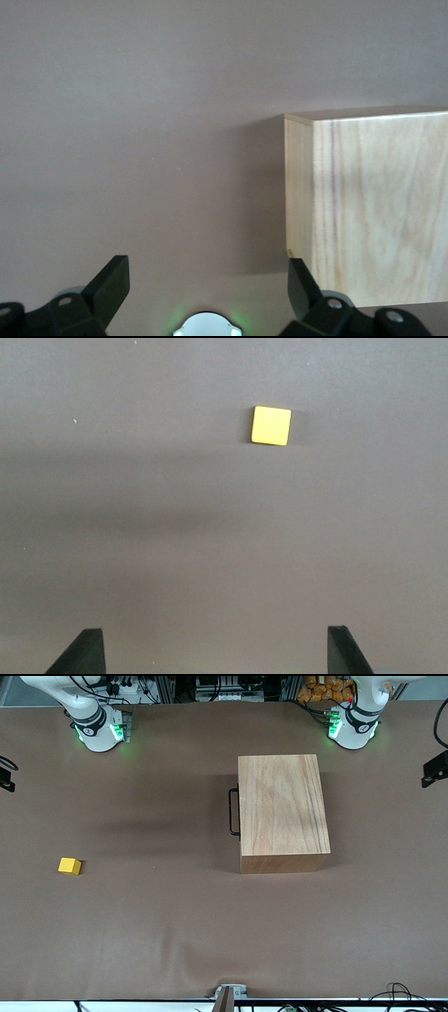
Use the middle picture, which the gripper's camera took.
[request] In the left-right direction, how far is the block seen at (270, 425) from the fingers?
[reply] right by 56 millimeters
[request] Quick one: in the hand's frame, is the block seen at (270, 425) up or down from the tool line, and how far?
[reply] up by 112 millimeters
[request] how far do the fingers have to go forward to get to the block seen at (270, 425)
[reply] 384 millimeters
